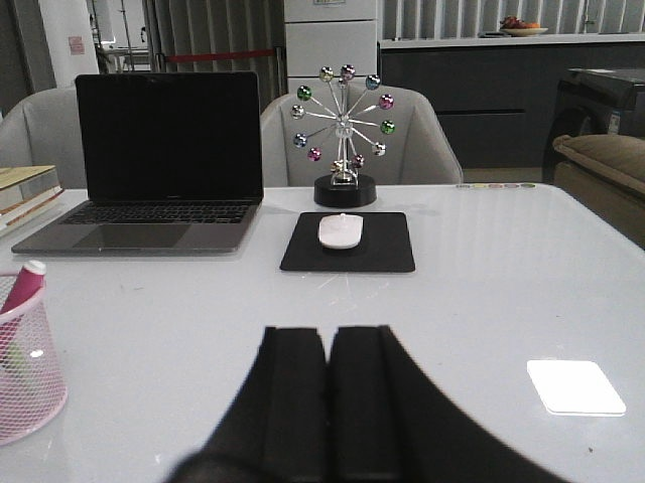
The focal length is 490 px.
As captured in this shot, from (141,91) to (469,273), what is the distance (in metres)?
0.580

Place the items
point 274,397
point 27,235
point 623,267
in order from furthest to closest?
point 27,235
point 623,267
point 274,397

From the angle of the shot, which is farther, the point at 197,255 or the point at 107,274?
the point at 197,255

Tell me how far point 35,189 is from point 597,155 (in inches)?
55.10

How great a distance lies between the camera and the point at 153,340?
47.0 centimetres

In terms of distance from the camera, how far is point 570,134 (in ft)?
6.345

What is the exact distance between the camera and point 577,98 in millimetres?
1937

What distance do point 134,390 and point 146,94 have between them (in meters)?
0.545

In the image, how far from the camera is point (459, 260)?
1.994ft

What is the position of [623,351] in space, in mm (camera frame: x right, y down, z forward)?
(260, 105, 429)

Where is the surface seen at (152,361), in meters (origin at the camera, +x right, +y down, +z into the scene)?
(-0.147, 0.116, 0.439)

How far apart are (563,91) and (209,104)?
5.839ft

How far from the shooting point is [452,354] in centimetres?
43.3

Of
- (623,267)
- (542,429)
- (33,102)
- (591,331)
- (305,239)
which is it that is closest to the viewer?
(542,429)

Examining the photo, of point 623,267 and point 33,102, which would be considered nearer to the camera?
point 623,267

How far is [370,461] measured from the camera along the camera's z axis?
0.078 meters

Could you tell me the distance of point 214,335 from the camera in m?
0.474

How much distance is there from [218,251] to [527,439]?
1.384 ft

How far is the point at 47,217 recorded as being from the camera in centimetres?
80.4

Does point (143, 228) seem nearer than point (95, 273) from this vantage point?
No

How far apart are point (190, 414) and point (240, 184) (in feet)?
1.637

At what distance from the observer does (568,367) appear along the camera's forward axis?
41.1cm

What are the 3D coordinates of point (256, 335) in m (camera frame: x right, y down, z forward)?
(-0.060, 0.100, 0.470)
